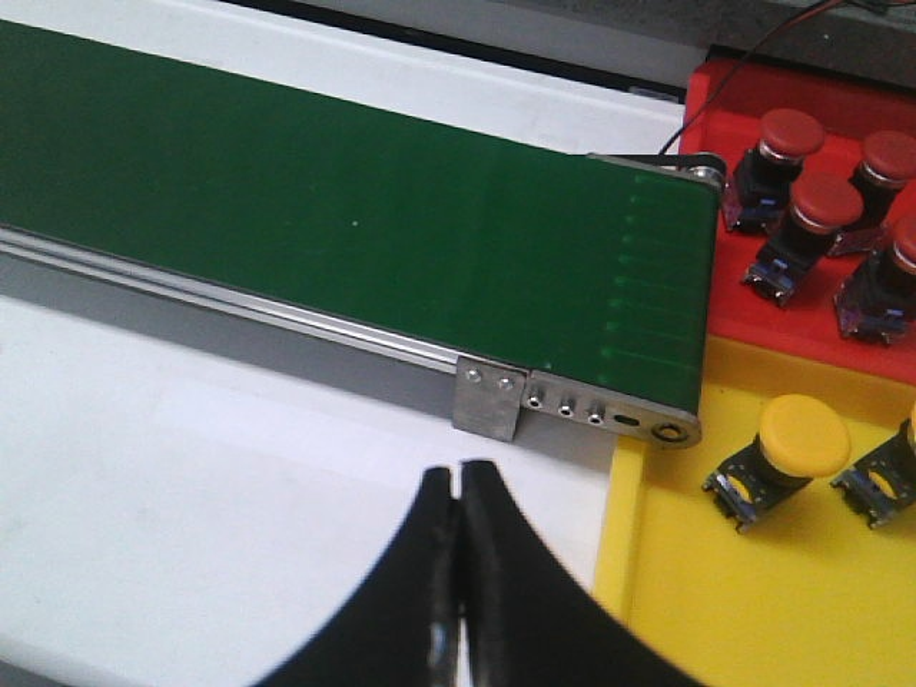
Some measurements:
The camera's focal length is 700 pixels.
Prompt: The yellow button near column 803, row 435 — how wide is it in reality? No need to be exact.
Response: about 4 centimetres

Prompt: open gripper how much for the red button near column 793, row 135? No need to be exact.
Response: about 3 centimetres

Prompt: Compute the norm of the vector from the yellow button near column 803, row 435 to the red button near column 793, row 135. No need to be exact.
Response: about 20 centimetres

